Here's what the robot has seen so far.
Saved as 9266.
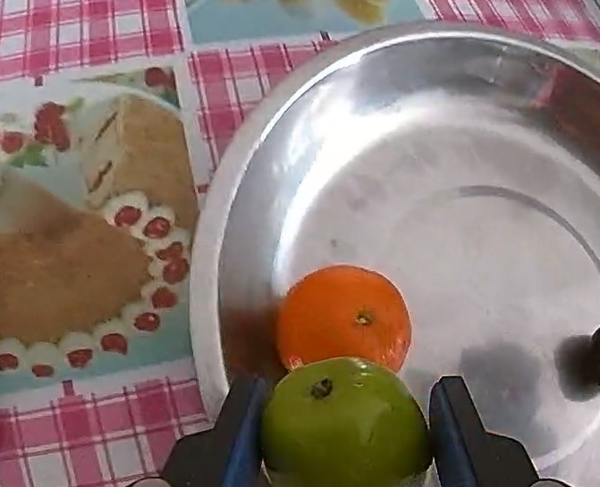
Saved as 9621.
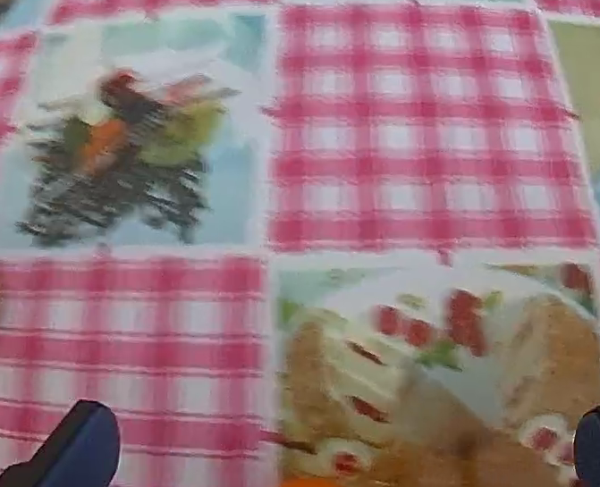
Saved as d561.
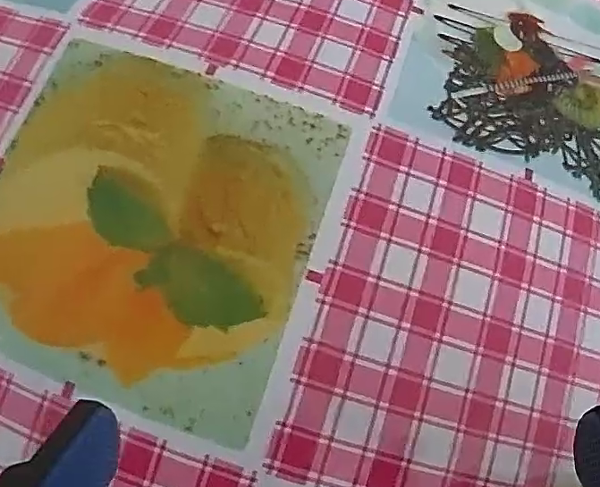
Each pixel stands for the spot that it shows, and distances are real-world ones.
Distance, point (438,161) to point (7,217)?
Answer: Straight line: 15.2 cm.
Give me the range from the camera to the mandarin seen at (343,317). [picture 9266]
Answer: The camera is 15.2 cm from the mandarin seen at (343,317).
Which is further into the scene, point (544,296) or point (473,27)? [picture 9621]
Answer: Point (473,27) is further away.
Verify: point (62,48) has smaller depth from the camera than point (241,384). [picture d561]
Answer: No
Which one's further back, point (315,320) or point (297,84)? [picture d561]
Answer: Point (297,84) lies farther out.
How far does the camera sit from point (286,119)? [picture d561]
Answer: Looks like 19.0 cm.
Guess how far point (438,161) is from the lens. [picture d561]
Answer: It's 19.2 cm away.
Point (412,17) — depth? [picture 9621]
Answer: It's about 23.6 cm away.
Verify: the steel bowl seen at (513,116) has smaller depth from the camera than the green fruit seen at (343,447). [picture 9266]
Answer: No
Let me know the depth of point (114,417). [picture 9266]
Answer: It's roughly 16.2 cm from the lens.
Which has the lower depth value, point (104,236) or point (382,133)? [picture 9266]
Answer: Point (104,236) is nearer.
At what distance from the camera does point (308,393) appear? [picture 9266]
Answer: Maybe 10.4 cm.
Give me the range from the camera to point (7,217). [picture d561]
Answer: Depth: 16.7 cm.
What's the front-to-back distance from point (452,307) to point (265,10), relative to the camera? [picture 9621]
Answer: That's about 6.0 cm.
